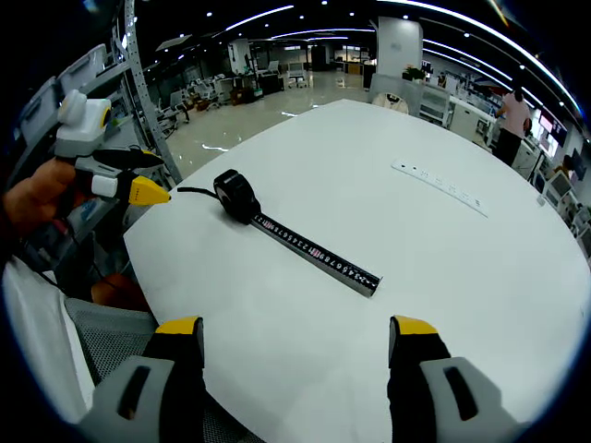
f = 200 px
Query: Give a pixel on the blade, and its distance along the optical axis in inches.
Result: (315, 251), 11.3 inches
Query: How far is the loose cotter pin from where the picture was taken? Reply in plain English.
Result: I don't see any loose cotter pin in this image.
